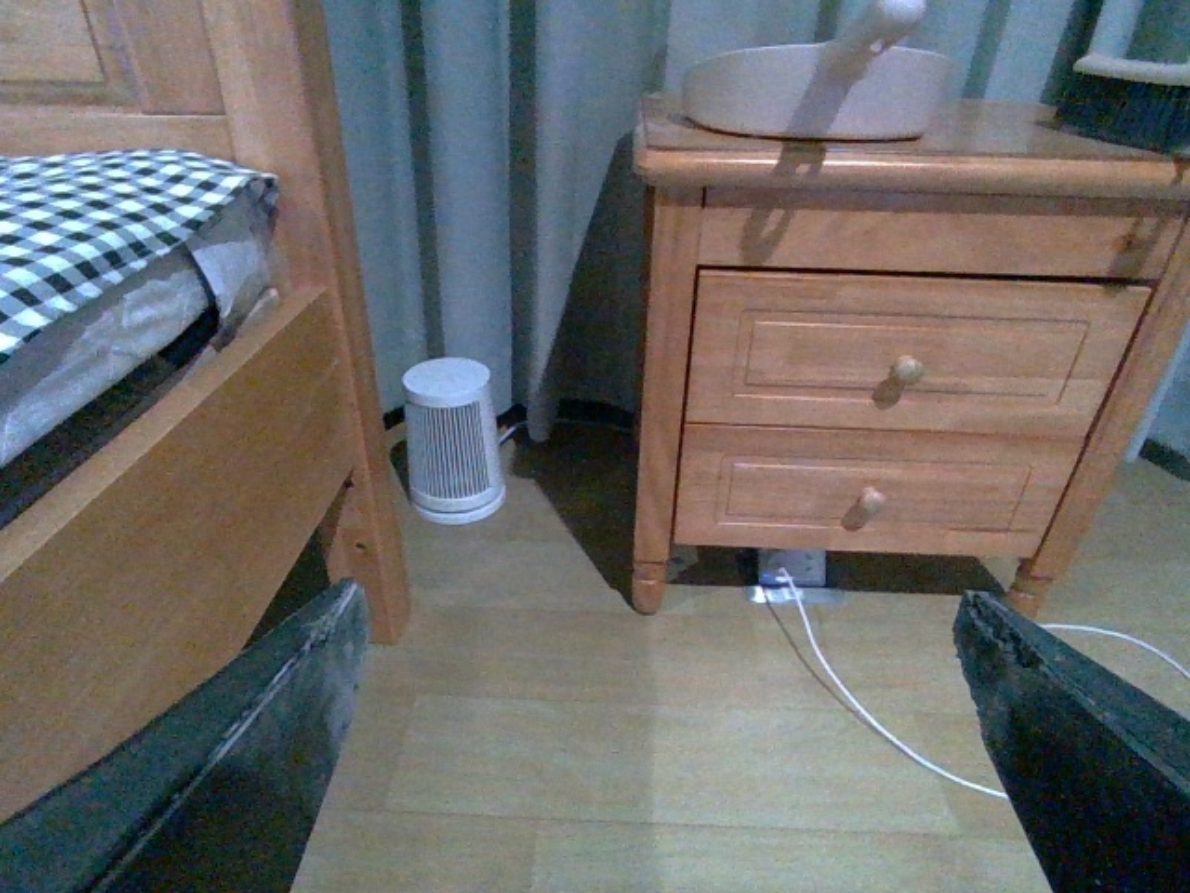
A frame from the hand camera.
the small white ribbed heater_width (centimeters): 11.1
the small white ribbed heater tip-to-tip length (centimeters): 21.7
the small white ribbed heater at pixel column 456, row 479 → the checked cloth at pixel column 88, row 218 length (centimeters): 60.1
